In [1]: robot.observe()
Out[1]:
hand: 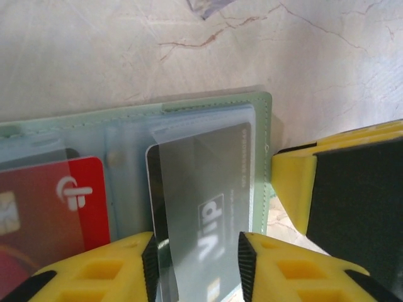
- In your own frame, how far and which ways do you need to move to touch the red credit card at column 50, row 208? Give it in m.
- Travel 0.041m left, 0.029m up and 0.014m back.
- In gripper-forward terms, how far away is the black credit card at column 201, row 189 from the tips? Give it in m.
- Estimated 0.013m.
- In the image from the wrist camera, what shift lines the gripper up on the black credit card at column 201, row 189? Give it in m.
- Translate 0.001m right and 0.017m up.
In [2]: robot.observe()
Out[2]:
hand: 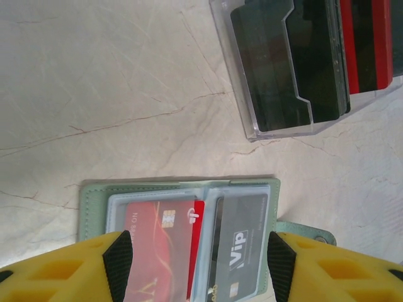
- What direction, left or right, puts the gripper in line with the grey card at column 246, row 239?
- Right, as far as I can tell.
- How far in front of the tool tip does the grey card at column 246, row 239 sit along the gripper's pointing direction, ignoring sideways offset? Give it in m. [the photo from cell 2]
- About 0.074m along the axis.
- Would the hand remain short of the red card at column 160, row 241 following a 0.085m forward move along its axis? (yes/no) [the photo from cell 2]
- No
